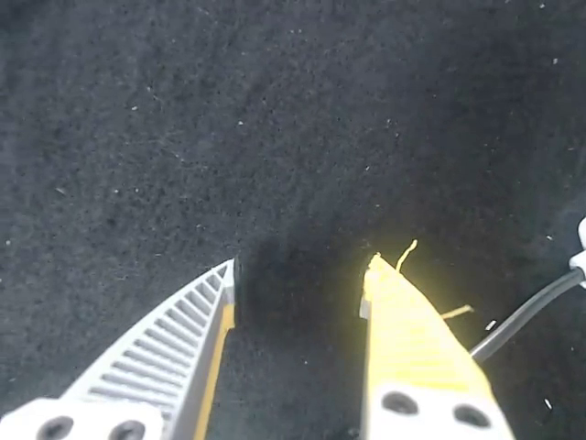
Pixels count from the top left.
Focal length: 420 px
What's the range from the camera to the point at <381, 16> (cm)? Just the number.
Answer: 12.9
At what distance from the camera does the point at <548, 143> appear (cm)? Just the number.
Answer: 13.6
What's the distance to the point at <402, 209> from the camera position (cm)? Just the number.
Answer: 13.5
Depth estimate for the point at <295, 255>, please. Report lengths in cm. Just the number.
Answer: 13.5
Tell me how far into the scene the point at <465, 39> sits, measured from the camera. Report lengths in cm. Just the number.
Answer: 13.1
